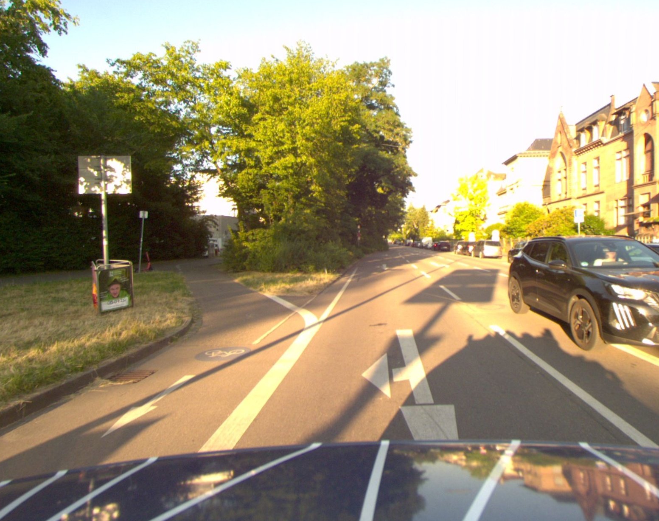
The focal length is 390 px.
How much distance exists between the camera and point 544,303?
5.73 m

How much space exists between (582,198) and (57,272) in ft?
137

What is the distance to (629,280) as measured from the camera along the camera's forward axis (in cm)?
485

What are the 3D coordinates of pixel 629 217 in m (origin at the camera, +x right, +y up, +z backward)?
(24.76, 3.50, -28.24)

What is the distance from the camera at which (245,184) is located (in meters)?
19.3

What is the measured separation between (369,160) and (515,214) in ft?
60.9

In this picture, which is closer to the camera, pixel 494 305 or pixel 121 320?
pixel 121 320

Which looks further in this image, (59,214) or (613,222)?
(613,222)

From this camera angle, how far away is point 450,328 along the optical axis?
23.0 feet

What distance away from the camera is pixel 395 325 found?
765 cm

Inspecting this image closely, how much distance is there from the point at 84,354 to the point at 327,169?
15.5m

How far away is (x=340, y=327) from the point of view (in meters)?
7.75

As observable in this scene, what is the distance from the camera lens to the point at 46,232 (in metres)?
20.1

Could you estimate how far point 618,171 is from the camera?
29522 mm

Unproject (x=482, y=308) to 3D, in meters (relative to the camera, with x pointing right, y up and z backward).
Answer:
(3.66, -1.12, -8.68)

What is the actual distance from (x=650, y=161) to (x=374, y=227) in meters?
38.4

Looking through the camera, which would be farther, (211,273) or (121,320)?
(211,273)

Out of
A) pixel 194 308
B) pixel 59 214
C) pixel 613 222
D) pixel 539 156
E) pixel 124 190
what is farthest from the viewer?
pixel 539 156

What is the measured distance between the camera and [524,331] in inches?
254

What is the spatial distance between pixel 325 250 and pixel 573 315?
16.7 meters

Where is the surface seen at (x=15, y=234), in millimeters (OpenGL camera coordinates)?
(-13393, 1178, -19162)

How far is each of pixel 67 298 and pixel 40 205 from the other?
35.0ft

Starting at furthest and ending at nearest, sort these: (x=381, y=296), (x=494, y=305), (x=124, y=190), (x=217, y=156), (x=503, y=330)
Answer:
(x=217, y=156)
(x=381, y=296)
(x=494, y=305)
(x=124, y=190)
(x=503, y=330)
